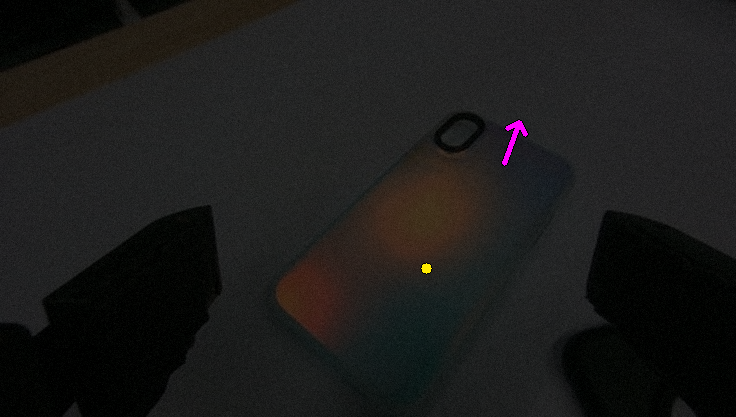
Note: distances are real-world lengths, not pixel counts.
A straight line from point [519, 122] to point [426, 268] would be 10.9 cm long.
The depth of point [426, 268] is 16.6 cm.
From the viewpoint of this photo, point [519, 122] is 21.6 cm away.
